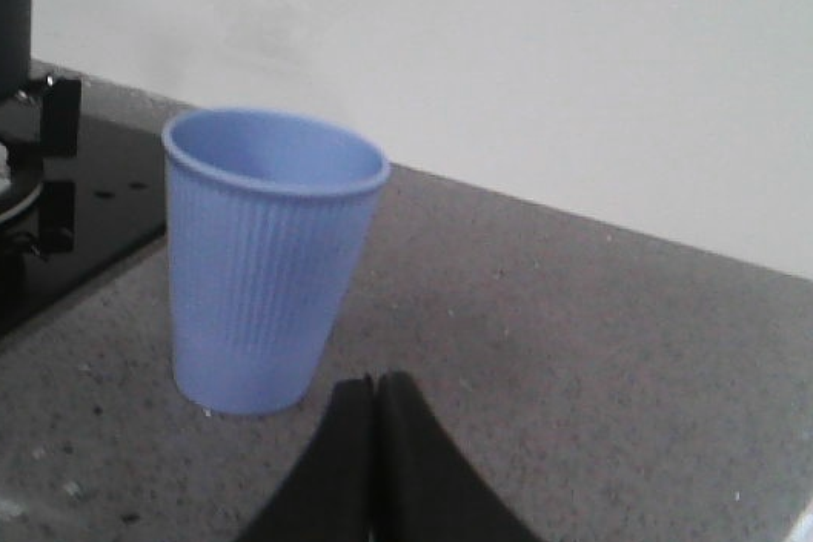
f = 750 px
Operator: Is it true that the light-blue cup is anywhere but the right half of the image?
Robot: yes
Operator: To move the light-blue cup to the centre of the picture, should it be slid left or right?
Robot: right
